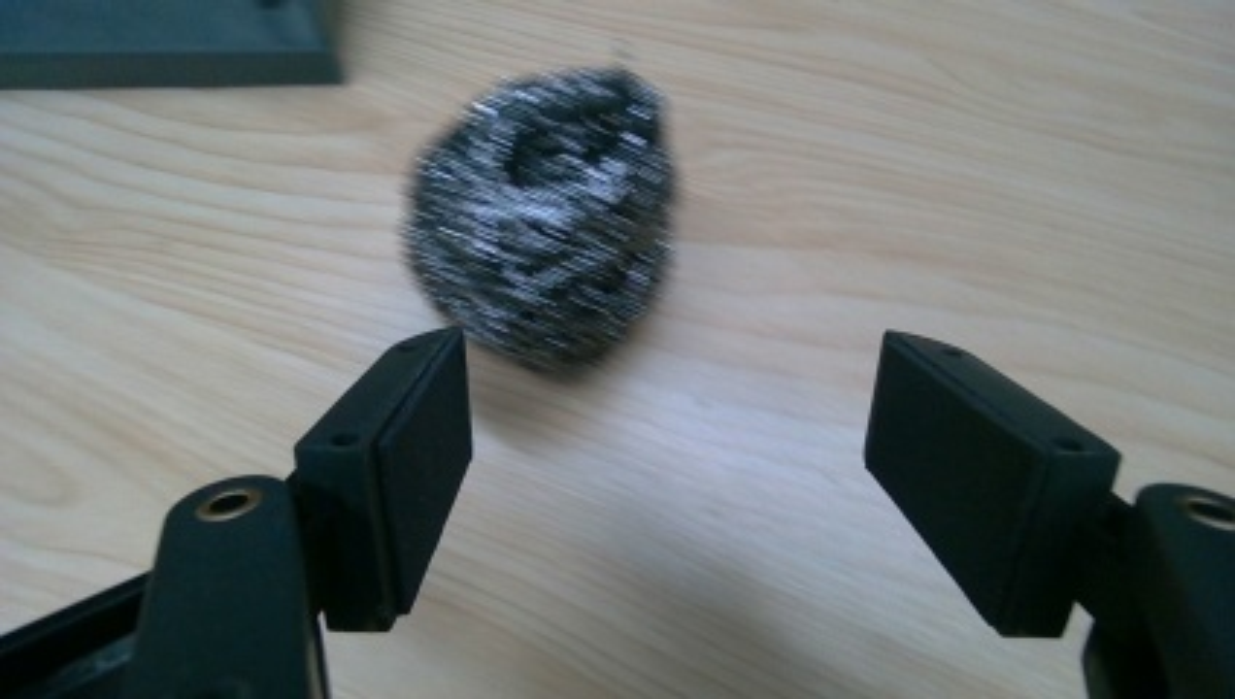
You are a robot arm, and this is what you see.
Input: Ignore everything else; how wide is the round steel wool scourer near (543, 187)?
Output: About 0.055 m
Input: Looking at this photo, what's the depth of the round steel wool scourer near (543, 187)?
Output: About 0.126 m
